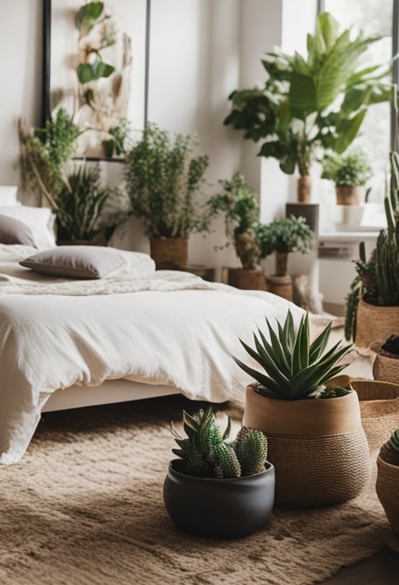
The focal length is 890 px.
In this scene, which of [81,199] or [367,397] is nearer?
[367,397]

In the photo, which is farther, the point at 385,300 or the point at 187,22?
the point at 187,22

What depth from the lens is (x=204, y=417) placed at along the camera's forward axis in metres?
2.53

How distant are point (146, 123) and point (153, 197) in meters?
0.63

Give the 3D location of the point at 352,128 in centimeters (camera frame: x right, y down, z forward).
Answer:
(116, -124, 673)

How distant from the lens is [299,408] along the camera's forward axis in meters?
2.71

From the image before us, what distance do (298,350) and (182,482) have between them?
0.56 metres

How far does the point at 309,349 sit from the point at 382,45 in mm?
4760

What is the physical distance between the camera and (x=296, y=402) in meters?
2.71

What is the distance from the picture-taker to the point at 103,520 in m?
2.60

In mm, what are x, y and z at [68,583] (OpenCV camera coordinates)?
(-316, 696, 2180)

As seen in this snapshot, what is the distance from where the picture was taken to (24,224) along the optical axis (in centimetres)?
524

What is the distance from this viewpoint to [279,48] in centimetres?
709

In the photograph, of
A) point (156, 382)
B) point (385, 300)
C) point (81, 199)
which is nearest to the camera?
point (156, 382)

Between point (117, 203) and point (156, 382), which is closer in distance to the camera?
point (156, 382)

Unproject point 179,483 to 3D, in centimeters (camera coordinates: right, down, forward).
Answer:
(-6, 52, 248)

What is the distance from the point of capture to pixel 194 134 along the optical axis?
23.9ft

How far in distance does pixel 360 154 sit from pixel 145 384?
4064 mm

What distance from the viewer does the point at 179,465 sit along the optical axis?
253cm

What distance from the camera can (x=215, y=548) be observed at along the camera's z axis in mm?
2437

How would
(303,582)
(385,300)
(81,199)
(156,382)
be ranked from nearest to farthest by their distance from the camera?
(303,582), (156,382), (385,300), (81,199)

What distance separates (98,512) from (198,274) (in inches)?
170

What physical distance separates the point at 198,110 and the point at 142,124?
617mm
